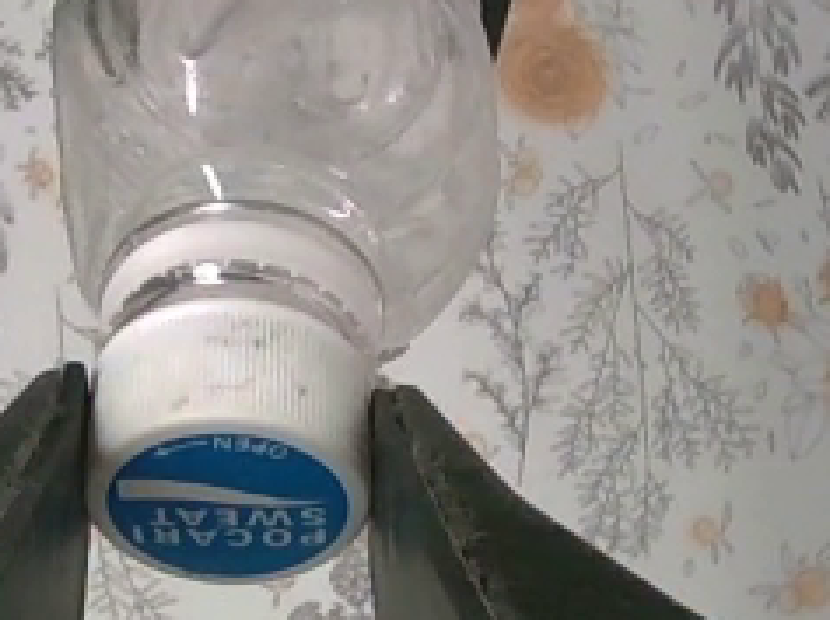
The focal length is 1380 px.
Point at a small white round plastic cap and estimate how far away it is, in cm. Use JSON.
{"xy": [229, 397], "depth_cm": 13.2}
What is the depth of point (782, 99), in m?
0.542
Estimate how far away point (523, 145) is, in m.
0.527
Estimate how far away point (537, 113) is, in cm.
53.1
